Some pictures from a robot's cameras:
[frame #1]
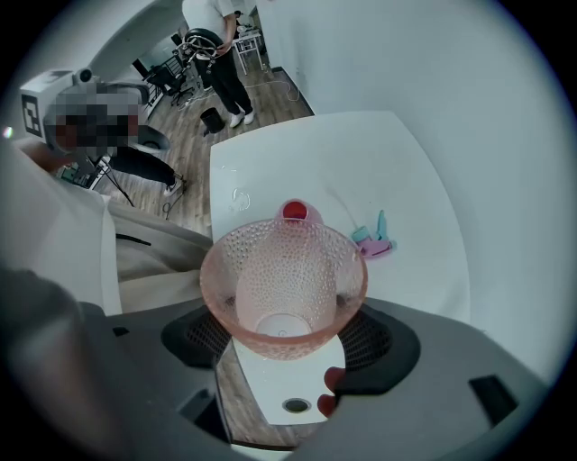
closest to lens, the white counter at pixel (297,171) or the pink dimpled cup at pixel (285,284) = pink dimpled cup
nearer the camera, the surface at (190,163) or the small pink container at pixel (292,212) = small pink container at pixel (292,212)
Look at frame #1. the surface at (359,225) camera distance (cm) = 24.6
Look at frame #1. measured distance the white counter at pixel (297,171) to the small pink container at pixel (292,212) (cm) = 20.3
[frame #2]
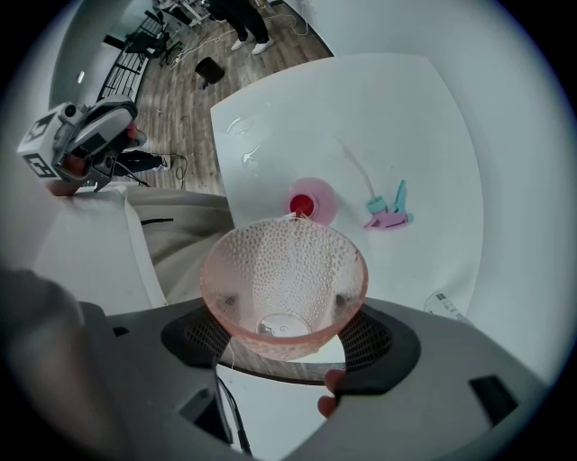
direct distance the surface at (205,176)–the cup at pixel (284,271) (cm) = 151.7
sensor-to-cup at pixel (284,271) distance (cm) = 10.0
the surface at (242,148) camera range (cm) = 26.7
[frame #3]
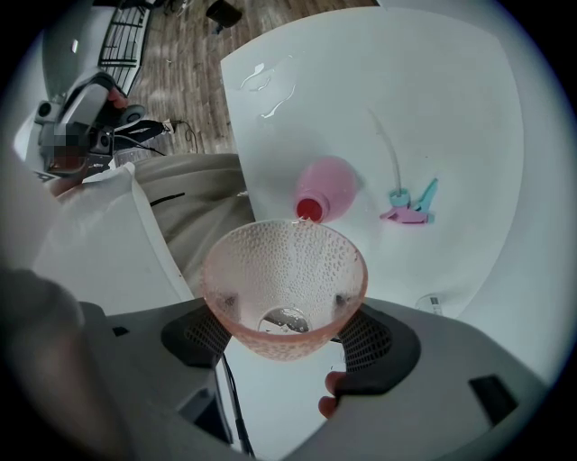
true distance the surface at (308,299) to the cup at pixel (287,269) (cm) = 3.2
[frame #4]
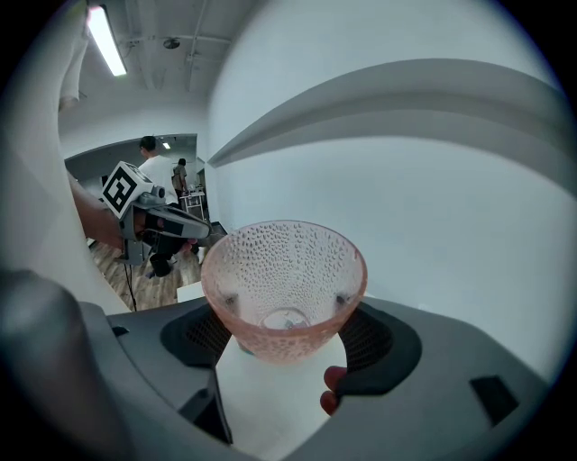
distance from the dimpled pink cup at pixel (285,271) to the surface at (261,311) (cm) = 4.3
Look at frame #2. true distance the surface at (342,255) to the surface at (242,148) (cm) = 29.9
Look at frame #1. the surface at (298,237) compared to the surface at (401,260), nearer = surface at (298,237)
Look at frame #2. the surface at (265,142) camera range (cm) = 25.4
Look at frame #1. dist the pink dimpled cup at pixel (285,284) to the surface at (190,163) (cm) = 194.0
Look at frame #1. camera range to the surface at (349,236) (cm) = 24.4
